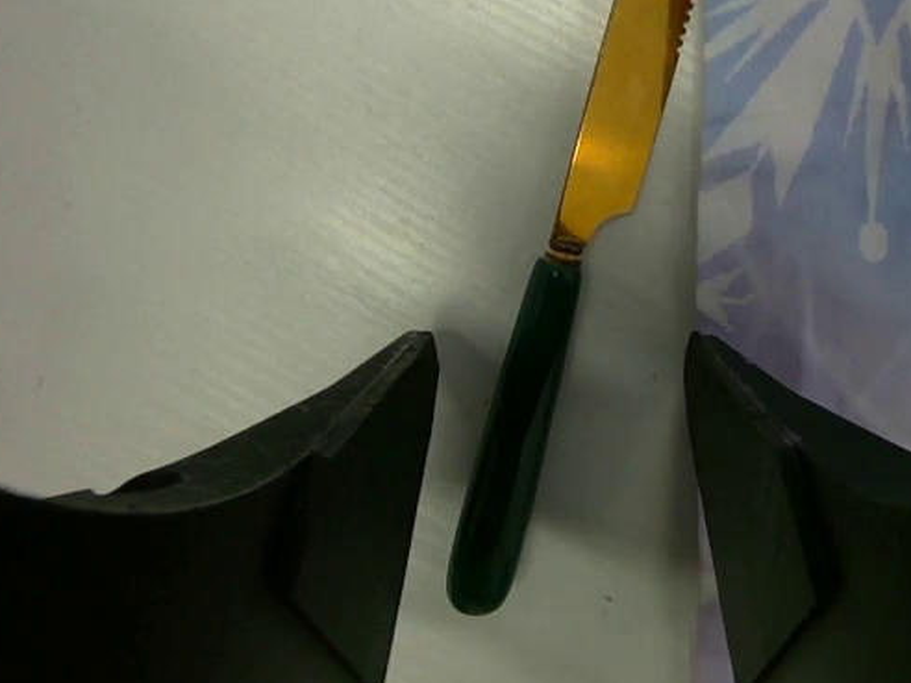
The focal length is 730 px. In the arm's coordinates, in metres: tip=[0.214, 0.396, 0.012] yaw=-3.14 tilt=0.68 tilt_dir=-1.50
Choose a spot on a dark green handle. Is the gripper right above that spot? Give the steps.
Dark green handle: at (521, 435)
Spot straight below the gripper: (558, 348)
Gap right in the image ≈ -0.008 m
Gap up in the image ≈ -0.019 m
Image right, in the arm's axes = (cos(yaw), sin(yaw)) = (cos(-3.14), sin(-3.14)) = (-1.000, -0.002)
Image up, in the arm's axes = (-sin(yaw), cos(yaw)) = (0.002, -1.000)
Move = gap right · image right + gap up · image up = -0.008 · (-1.000, -0.002) + (-0.019) · (0.002, -1.000) = (0.008, 0.019) m
New position = tip + move = (0.214, 0.396) + (0.008, 0.019) = (0.222, 0.415) m
Distance to move = √(0.008² + 0.019²) = 0.021 m
Lined up (within 0.02 m)? 0.021 ≥ 0.02, so no
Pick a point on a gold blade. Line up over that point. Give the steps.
Gold blade: at (628, 86)
Spot straight below the gripper: (558, 348)
Gap right in the image ≈ 0.014 m
Gap up in the image ≈ 0.053 m
Image right, in the arm's axes = (cos(yaw), sin(yaw)) = (cos(-3.14), sin(-3.14)) = (-1.000, -0.002)
Image up, in the arm's axes = (-sin(yaw), cos(yaw)) = (0.002, -1.000)
Move = gap right · image right + gap up · image up = 0.014 · (-1.000, -0.002) + 0.053 · (0.002, -1.000) = (-0.014, -0.053) m
New position = tip + move = (0.214, 0.396) + (-0.014, -0.053) = (0.200, 0.343) m
Distance to move = √((-0.014)² + (-0.053)²) = 0.055 m
Already lined up (within 0.02 m)? 0.055 ≥ 0.02, so no
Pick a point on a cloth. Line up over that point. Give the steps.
Cloth: at (898, 86)
Spot straight below the gripper: (558, 348)
Gap right in the image ≈ 0.065 m
Gap up in the image ≈ 0.052 m
Image right, in the arm's axes = (cos(yaw), sin(yaw)) = (cos(-3.14), sin(-3.14)) = (-1.000, -0.002)
Image up, in the arm's axes = (-sin(yaw), cos(yaw)) = (0.002, -1.000)
Move = gap right · image right + gap up · image up = 0.065 · (-1.000, -0.002) + 0.052 · (0.002, -1.000) = (-0.065, -0.052) m
New position = tip + move = (0.214, 0.396) + (-0.065, -0.052) = (0.149, 0.344) m
Distance to move = √((-0.065)² + (-0.052)²) = 0.083 m
Already lined up (within 0.02 m)? 0.083 ≥ 0.02, so no
